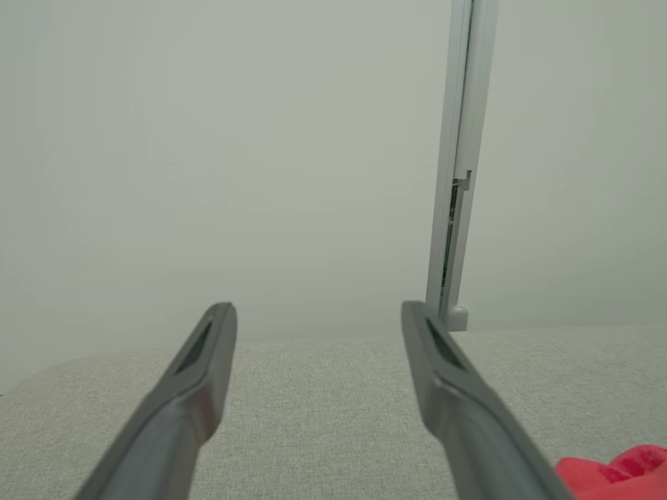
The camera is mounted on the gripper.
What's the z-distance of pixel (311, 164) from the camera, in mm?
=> 724
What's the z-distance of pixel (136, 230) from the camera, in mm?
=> 736
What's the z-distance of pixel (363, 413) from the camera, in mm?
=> 335
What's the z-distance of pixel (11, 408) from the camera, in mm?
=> 375
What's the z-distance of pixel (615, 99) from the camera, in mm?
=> 723
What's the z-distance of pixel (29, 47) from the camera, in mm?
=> 636
